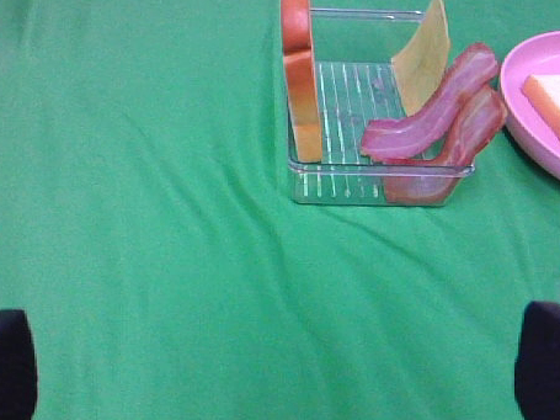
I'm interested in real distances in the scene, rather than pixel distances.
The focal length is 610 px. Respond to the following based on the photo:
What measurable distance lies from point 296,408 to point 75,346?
0.141 m

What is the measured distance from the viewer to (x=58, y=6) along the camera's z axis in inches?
23.51

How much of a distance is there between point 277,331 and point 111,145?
0.208 m

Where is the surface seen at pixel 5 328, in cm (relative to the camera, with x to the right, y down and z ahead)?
(-4.8, 2.1, 10.8)

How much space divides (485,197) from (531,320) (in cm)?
37.9

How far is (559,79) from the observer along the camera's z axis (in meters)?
0.533

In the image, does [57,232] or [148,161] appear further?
[148,161]

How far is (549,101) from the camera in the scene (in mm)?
520

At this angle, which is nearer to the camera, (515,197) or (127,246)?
(127,246)

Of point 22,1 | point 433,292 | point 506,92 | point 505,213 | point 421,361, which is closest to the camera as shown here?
point 421,361

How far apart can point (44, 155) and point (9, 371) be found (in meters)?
0.398

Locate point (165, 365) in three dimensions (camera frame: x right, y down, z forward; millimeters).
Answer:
(-70, 95, 378)

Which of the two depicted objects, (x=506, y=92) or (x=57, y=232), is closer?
(x=57, y=232)

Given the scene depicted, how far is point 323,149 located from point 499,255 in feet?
0.518

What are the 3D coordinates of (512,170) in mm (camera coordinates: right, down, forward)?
(189, -32, 497)

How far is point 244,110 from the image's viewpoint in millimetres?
523

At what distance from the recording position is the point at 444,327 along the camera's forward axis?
0.406 m

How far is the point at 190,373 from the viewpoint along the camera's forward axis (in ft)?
1.231

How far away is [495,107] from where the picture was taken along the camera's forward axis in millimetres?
419

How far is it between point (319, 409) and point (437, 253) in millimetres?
146

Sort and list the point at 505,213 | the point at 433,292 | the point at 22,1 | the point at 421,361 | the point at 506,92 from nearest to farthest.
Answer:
the point at 421,361 → the point at 433,292 → the point at 505,213 → the point at 506,92 → the point at 22,1

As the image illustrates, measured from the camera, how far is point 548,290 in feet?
1.405

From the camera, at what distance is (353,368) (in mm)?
384
